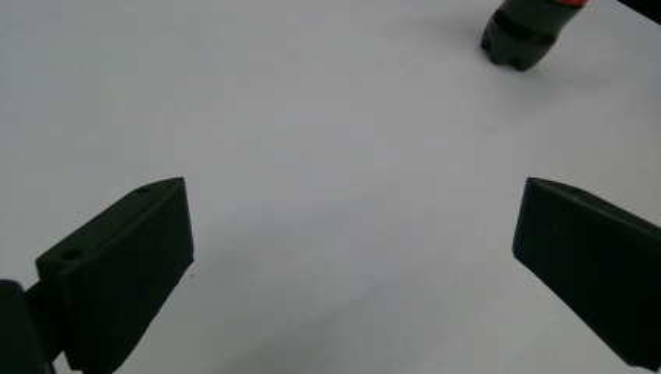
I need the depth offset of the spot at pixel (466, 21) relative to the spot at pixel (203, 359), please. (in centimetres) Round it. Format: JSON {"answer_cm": 23}
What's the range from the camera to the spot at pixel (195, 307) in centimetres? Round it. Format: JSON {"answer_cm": 15}
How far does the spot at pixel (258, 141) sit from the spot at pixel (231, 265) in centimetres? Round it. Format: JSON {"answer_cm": 8}
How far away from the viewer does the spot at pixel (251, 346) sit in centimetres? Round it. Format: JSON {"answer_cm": 15}
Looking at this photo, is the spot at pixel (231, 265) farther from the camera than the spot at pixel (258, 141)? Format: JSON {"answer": false}
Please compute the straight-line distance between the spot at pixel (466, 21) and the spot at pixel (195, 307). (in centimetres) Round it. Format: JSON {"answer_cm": 38}
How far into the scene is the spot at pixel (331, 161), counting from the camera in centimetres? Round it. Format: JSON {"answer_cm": 22}
